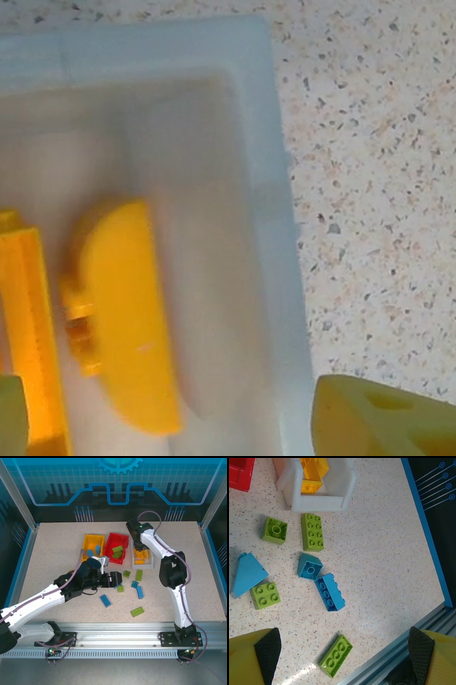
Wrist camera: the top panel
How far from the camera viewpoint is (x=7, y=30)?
0.15 meters

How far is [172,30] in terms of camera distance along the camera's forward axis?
0.315 feet

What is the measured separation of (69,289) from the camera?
0.15m

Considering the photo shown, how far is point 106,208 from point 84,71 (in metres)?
0.06

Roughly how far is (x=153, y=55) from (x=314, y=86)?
11.7 centimetres

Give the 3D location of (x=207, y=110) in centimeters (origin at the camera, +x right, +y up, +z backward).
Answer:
(-0.4, 2.4, -11.0)

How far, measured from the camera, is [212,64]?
10.0cm

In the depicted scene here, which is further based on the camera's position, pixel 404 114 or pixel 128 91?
pixel 404 114

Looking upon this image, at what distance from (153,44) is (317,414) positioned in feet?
0.23

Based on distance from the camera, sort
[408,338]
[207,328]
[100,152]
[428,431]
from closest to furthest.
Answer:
[428,431]
[207,328]
[100,152]
[408,338]

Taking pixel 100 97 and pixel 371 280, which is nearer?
pixel 100 97

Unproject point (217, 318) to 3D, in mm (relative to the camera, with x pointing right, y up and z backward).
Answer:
(-3, -20, -125)

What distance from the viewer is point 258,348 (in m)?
0.11

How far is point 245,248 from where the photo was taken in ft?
0.35

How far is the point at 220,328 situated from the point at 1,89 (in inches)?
2.71

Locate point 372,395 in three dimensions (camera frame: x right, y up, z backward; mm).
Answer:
(21, -24, -85)

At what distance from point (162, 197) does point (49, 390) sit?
64 millimetres

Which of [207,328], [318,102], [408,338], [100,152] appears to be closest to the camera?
[207,328]

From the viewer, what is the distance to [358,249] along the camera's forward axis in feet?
0.70

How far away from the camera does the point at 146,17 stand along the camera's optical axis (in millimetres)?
173

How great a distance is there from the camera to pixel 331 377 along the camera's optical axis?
91mm

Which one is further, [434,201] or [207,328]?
[434,201]

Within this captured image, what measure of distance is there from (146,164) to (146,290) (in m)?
0.03
